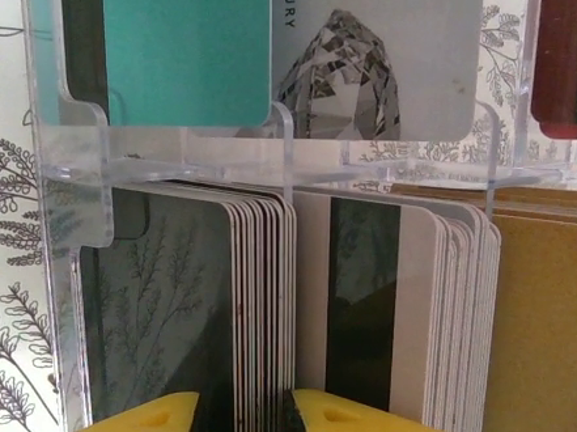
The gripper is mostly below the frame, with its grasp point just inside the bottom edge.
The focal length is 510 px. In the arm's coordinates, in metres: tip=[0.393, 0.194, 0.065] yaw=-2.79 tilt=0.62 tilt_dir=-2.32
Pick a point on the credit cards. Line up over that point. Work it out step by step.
Credit cards: at (255, 300)
Going straight down, the gripper lands at: (245, 414)
Gap right in the image ≈ -0.001 m
Gap up in the image ≈ 0.024 m
Image right, in the arm's axes = (cos(yaw), sin(yaw)) = (cos(-2.79), sin(-2.79)) = (-0.939, -0.344)
Image up, in the arm's axes = (-sin(yaw), cos(yaw)) = (0.344, -0.939)
Move = gap right × image right + gap up × image up = -0.001 × (-0.939, -0.344) + 0.024 × (0.344, -0.939) = (0.009, -0.022) m
Goal = tip + move = (0.393, 0.194) + (0.009, -0.022) = (0.402, 0.172) m
Distance to move = √(0.009² + (-0.022)²) = 0.024 m
Already lined up (within 0.02 m)? 0.024 ≥ 0.02, so no
